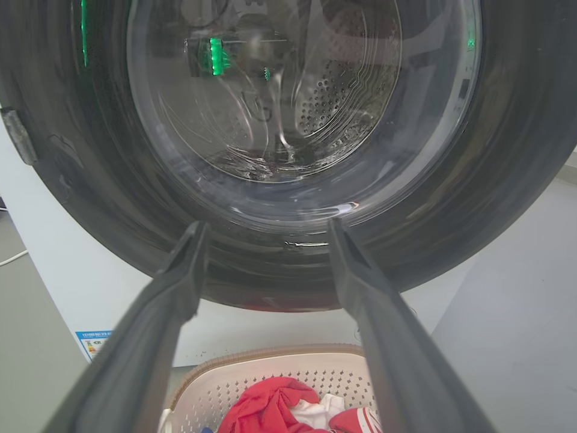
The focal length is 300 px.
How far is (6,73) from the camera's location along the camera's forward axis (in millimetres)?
197

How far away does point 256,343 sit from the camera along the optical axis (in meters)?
0.490

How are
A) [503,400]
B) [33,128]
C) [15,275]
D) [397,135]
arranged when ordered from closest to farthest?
1. [33,128]
2. [397,135]
3. [503,400]
4. [15,275]

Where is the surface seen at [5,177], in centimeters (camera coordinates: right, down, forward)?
(-28.1, -3.8, 27.4)

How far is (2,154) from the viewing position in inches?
10.29

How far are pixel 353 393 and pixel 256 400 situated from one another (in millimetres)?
149

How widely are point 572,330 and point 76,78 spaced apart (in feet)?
3.253

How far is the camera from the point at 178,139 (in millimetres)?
307

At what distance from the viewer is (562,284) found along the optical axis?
77.3 cm

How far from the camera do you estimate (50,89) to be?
220 mm

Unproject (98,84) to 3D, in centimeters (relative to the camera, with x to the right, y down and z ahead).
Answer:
(-16.1, -11.2, 23.8)

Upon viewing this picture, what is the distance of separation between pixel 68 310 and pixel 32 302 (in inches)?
14.41

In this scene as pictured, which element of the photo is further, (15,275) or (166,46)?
(15,275)

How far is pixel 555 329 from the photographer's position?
65.5 cm

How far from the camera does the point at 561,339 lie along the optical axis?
0.633 metres

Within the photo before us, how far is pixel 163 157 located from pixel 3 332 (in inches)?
23.40

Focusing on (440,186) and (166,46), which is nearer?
(166,46)

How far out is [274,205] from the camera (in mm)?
362

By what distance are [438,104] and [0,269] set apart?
0.997 metres

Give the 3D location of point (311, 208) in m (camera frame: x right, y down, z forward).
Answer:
(0.027, -0.010, 0.366)

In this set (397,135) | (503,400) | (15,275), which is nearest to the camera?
(397,135)

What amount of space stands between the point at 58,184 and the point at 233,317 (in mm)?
290
